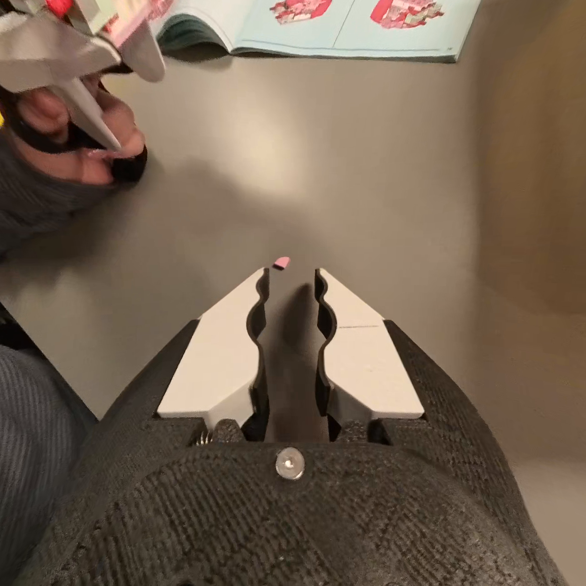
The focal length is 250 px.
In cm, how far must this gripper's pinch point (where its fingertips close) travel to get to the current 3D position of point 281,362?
5.9

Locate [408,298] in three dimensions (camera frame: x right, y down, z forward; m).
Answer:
(0.069, 0.003, 0.148)

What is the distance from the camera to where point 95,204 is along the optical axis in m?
0.236

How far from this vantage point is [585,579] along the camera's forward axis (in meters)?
0.105

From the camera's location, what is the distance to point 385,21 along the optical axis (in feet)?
0.642

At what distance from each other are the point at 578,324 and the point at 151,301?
10.47 inches

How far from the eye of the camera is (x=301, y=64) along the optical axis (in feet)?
0.689

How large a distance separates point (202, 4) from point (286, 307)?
279 mm

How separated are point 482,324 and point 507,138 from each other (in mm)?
119

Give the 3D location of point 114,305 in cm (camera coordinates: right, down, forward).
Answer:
(-14.8, 1.0, 20.4)

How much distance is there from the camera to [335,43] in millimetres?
204

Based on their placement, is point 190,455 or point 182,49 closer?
point 190,455

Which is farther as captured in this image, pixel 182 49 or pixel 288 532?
pixel 182 49

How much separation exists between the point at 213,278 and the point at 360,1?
0.263 metres

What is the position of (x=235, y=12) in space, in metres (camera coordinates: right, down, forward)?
(-0.053, -0.260, 0.228)

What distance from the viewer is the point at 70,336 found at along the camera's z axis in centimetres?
20.8

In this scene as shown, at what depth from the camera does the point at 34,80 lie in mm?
106

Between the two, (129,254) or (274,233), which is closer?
(274,233)

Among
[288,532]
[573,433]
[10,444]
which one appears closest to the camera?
[288,532]

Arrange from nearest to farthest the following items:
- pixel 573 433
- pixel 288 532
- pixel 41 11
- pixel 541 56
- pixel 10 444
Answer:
pixel 288 532, pixel 41 11, pixel 573 433, pixel 541 56, pixel 10 444

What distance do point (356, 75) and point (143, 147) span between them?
18.3 cm

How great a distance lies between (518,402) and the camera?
124 mm

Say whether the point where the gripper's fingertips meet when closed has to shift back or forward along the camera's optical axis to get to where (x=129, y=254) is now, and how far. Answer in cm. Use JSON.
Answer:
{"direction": "forward", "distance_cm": 5.9}

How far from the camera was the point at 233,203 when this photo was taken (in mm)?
196

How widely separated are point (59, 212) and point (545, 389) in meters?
0.366

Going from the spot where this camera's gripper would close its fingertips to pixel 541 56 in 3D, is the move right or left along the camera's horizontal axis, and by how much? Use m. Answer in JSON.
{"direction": "right", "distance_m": 0.161}

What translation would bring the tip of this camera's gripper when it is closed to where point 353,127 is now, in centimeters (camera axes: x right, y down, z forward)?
(4.5, -11.0, 3.0)
